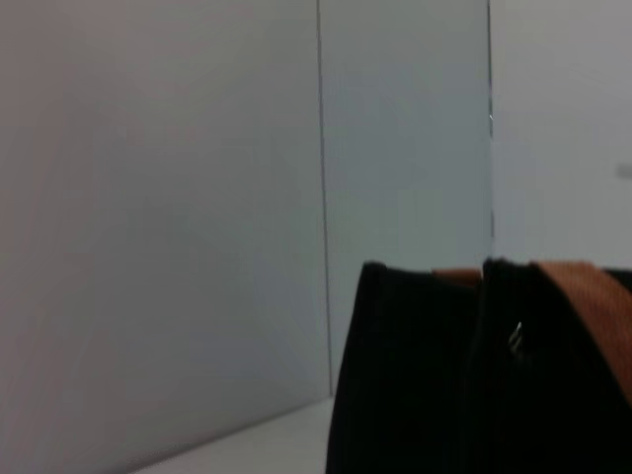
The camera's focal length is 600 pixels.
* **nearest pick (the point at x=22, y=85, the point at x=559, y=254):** The point at x=22, y=85
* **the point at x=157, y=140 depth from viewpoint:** 21.4in
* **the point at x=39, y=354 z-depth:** 18.7in
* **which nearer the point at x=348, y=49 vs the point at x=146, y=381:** The point at x=146, y=381
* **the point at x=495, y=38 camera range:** 38.1in
